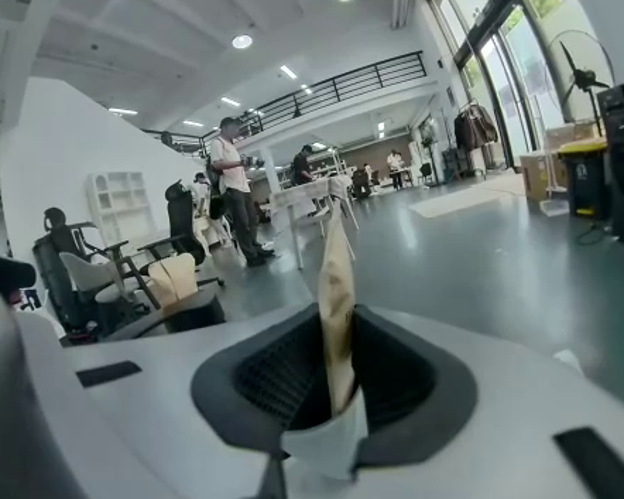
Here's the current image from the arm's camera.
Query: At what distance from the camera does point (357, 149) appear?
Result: About 643 cm
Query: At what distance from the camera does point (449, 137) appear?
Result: About 375 cm
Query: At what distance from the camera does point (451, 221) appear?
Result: About 186 cm
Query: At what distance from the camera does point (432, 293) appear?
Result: About 102 cm
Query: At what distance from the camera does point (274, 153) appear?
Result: About 629 cm
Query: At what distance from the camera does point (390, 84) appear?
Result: About 419 cm
